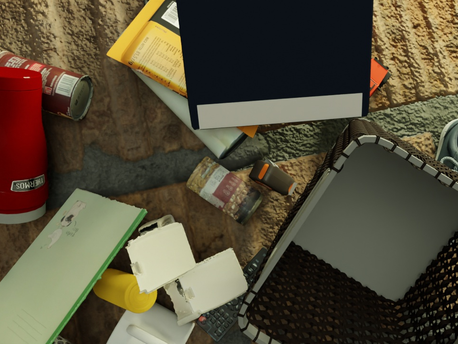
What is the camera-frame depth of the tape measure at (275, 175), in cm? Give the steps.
Opposite edges: (253, 166), (295, 188)
Real size parallel to the image plane ≈ 7.1 cm
Size in pixels = √((295 − 253)² + (188 − 166)²) = 47 px
Focal length ≈ 440 px
Depth = focal length × real size / size in pixels = 440 × 7.1 / 47 = 66.5 cm
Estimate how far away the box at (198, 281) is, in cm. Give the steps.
Opposite edges: (159, 219), (208, 311)
Real size parallel to the image plane ≈ 13.6 cm
Size in pixels = √((208 − 159)² + (311 − 219)²) = 104 px
Depth = focal length × real size / size in pixels = 440 × 13.6 / 104 = 57.5 cm
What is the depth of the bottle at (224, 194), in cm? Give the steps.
Opposite edges: (194, 168), (255, 210)
Real size parallel to the image plane ≈ 11.0 cm
Size in pixels = √((255 − 194)² + (210 − 168)²) = 74 px
Depth = focal length × real size / size in pixels = 440 × 11.0 / 74 = 65.4 cm
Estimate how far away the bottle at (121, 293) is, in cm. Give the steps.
Opposite edges: (98, 280), (153, 304)
Real size parallel to the image plane ≈ 8.2 cm
Size in pixels = √((153 − 98)² + (304 − 280)²) = 60 px
Depth = focal length × real size / size in pixels = 440 × 8.2 / 60 = 60.1 cm
